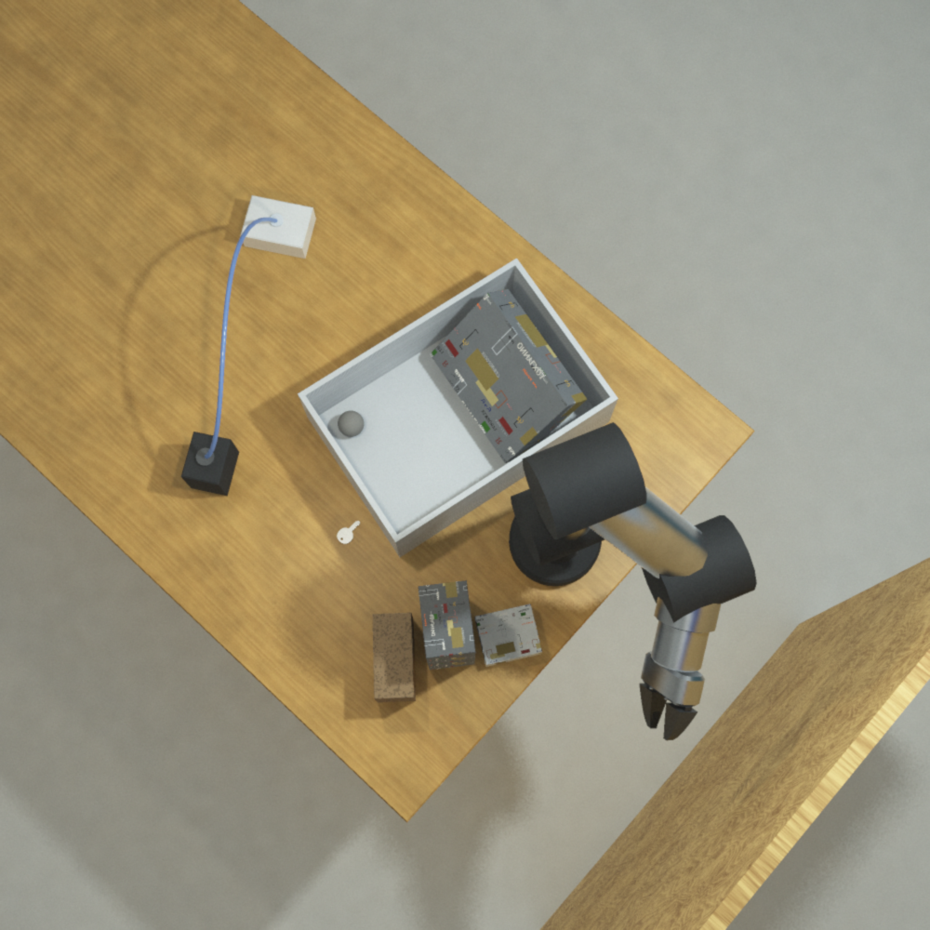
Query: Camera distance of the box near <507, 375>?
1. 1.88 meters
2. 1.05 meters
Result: 1. 1.88 meters
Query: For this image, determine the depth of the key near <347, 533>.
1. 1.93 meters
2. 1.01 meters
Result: 1. 1.93 meters
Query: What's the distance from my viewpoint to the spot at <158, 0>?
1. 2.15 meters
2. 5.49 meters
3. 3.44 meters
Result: 1. 2.15 meters
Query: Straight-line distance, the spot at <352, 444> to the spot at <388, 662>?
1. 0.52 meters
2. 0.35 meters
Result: 2. 0.35 meters
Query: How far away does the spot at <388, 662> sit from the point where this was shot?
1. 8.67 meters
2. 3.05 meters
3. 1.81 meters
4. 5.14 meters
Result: 3. 1.81 meters
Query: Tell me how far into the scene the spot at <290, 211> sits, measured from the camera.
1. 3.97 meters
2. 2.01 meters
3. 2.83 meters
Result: 2. 2.01 meters
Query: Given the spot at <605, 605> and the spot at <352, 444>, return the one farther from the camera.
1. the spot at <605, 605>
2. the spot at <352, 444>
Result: 1. the spot at <605, 605>
